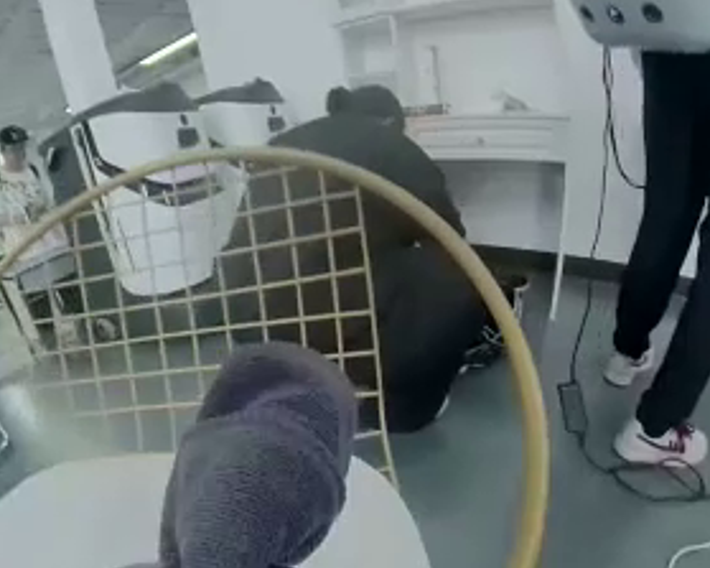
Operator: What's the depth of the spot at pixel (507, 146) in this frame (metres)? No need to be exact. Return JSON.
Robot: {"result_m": 1.47}
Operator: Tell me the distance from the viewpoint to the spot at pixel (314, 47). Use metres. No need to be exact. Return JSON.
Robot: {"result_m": 2.03}
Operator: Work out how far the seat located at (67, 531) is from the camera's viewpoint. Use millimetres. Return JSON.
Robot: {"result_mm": 237}
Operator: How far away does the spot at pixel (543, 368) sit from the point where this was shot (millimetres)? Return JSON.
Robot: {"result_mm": 1293}
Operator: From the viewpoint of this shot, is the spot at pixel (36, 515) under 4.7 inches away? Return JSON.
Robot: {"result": false}
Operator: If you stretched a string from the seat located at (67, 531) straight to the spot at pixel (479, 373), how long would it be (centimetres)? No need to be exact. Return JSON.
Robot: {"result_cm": 122}
